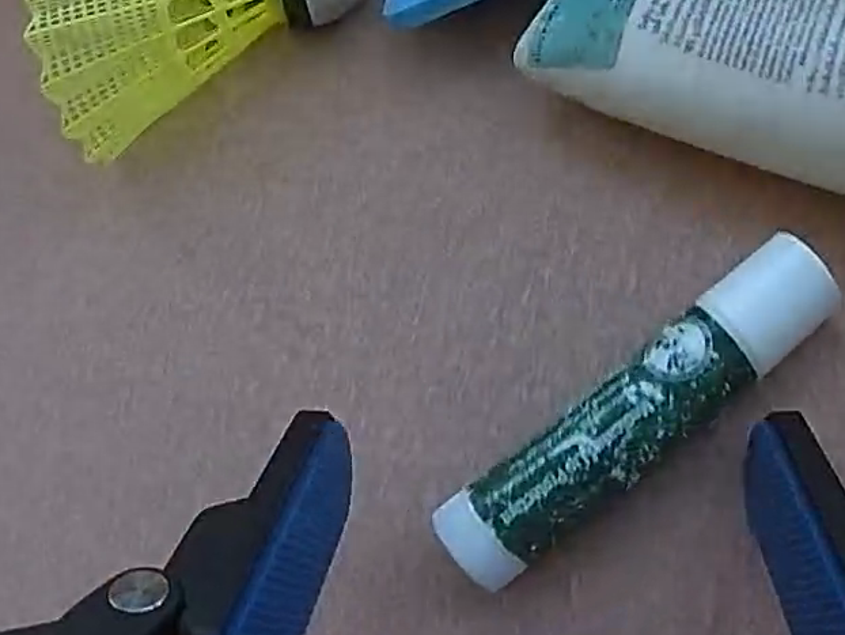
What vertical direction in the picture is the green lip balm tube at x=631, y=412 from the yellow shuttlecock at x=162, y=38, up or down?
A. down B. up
A

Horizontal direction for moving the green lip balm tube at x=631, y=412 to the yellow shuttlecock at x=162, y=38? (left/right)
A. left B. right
A

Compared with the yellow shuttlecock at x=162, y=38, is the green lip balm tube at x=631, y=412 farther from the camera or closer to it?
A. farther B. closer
B

